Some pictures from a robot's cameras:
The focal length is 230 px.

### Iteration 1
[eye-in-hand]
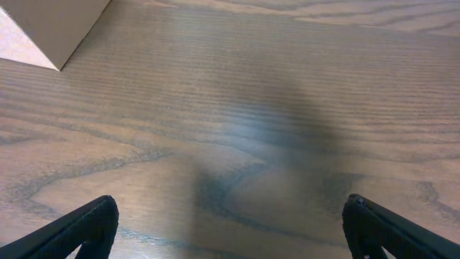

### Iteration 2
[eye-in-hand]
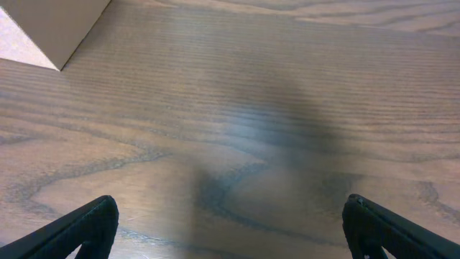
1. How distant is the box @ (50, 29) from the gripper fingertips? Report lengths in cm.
23 cm.
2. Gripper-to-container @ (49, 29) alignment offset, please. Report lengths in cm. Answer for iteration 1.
16 cm left, 7 cm up.
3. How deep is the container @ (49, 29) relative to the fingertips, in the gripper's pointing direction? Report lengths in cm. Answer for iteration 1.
15 cm.
